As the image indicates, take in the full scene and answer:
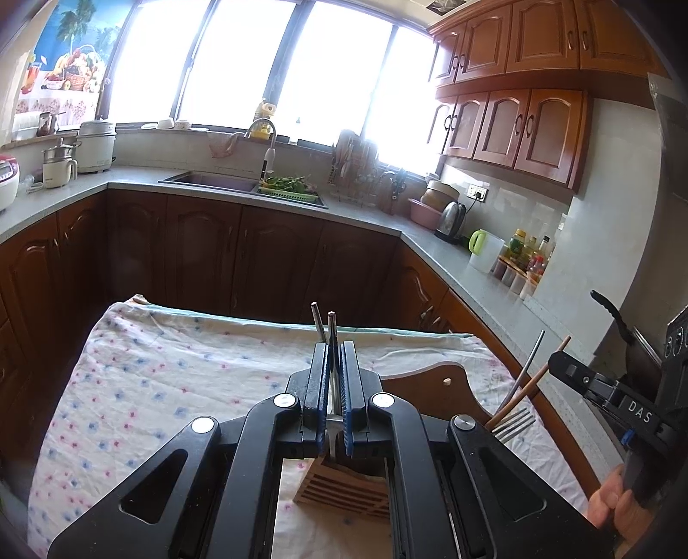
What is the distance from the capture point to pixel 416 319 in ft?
3.166

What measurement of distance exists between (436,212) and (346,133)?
69.0cm

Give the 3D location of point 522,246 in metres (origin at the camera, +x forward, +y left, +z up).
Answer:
(0.996, -0.896, 0.165)

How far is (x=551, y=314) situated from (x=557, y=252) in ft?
0.718

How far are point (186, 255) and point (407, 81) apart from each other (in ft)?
5.993

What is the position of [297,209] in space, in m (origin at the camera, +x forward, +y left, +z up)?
(1.069, 0.136, 0.300)

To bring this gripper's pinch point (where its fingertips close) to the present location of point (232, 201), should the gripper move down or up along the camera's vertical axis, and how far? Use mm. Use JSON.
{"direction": "up", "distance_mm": 365}

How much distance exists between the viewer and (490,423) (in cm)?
17.1

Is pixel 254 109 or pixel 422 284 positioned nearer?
pixel 422 284

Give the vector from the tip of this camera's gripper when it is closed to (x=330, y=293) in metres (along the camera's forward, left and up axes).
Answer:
(1.163, -0.001, -0.019)

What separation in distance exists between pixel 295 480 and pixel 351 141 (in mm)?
1482

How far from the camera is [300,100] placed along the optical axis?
144.2cm

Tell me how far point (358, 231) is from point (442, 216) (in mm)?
524

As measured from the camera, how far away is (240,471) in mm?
49

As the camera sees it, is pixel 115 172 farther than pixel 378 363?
Yes

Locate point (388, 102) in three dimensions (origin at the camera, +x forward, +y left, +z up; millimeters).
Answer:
(1517, -401, 1253)

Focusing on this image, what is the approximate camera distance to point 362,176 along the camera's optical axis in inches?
54.33

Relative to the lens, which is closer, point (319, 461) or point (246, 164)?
point (319, 461)

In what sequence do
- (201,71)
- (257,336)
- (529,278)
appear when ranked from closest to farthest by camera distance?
(257,336) < (529,278) < (201,71)

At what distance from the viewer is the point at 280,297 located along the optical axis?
4.165 feet

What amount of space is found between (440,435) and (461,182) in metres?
1.865

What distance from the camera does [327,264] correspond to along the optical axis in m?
1.218

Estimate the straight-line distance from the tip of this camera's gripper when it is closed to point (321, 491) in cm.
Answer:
14.4

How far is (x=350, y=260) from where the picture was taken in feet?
4.009

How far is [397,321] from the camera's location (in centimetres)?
109.6

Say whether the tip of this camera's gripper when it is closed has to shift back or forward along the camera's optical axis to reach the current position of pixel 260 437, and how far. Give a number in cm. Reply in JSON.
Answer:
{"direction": "back", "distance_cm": 6.9}

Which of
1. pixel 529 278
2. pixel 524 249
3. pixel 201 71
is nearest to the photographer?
pixel 529 278
